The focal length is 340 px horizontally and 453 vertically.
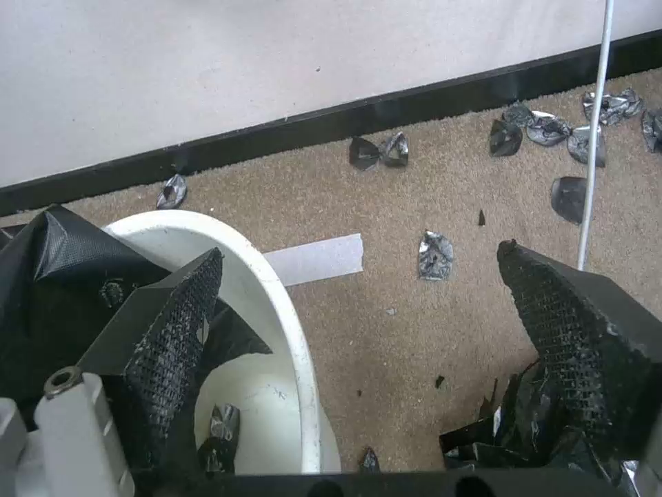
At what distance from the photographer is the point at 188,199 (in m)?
0.638

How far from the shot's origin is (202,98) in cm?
55.8

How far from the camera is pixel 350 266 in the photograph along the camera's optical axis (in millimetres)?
512

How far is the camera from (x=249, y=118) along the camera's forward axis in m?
0.594

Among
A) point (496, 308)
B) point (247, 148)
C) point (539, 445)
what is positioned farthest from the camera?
point (247, 148)

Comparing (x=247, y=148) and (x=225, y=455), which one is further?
(x=247, y=148)

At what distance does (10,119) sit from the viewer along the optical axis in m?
0.551

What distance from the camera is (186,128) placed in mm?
599

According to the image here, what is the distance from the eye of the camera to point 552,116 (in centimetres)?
54.2

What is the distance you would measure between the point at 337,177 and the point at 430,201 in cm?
15.8

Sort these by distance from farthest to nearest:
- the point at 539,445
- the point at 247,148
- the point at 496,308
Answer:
the point at 247,148
the point at 496,308
the point at 539,445

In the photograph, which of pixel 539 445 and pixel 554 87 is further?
pixel 554 87

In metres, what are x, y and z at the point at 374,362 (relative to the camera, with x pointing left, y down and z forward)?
(-0.058, 0.115, 0.455)

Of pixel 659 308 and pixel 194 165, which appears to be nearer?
pixel 659 308

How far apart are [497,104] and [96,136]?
0.704 metres

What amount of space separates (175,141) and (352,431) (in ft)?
1.609

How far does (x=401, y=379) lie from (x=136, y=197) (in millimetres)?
566

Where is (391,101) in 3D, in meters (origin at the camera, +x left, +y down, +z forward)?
(-0.101, -0.186, 0.560)

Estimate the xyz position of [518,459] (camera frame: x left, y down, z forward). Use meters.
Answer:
(-0.176, 0.147, 0.310)

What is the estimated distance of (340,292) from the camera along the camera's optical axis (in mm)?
500

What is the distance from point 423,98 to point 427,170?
9.3cm

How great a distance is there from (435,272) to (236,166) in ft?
1.293

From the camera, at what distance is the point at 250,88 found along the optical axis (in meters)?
0.551
